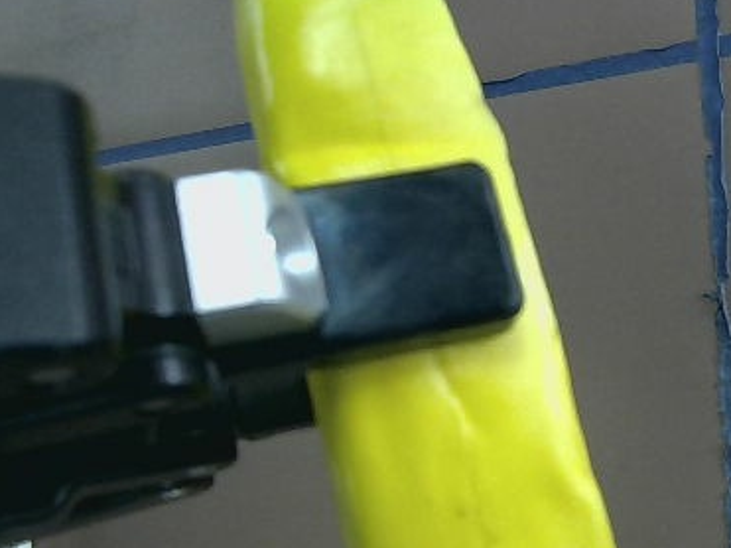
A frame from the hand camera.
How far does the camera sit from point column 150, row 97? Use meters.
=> ~0.549 m.
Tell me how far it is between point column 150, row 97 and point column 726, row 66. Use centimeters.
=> ~32.6 cm.
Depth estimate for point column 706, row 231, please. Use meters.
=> ~0.379 m.
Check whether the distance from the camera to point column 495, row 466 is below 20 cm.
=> Yes.
